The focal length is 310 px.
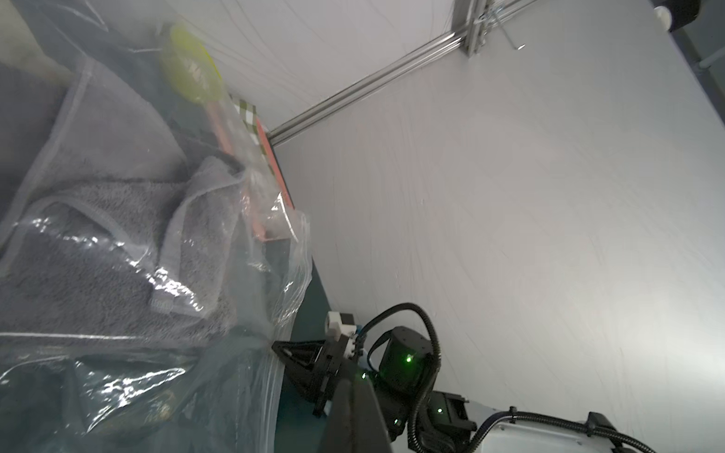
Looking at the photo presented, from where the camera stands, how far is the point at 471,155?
778 mm

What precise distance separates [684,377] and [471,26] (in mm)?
855

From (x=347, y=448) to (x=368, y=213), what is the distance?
749 mm

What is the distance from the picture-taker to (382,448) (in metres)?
0.069

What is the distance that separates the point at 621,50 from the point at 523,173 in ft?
1.104

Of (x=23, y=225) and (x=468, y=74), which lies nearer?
(x=23, y=225)

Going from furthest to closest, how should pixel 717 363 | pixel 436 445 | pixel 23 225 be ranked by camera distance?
pixel 717 363 > pixel 436 445 > pixel 23 225

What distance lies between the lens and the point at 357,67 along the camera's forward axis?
29.86 inches

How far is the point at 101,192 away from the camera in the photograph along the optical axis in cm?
16.9

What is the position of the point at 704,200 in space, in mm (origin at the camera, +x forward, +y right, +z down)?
(688, 730, -53)

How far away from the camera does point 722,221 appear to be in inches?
26.77

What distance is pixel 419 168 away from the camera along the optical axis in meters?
0.798

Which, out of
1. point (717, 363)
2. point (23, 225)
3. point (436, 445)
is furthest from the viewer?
point (717, 363)

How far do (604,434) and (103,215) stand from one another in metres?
0.584

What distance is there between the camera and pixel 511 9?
29.60 inches

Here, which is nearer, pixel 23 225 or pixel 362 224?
pixel 23 225

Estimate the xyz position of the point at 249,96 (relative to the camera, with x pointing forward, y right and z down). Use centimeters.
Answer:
(69.9, -25.8, -27.6)

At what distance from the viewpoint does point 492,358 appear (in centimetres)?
74.3

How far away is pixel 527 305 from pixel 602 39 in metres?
0.604

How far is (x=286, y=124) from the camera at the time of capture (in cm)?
84.8

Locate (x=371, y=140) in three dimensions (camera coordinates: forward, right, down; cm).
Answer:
(82.5, 2.2, -21.3)

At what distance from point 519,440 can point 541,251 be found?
1.452 ft

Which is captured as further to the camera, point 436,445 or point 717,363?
point 717,363
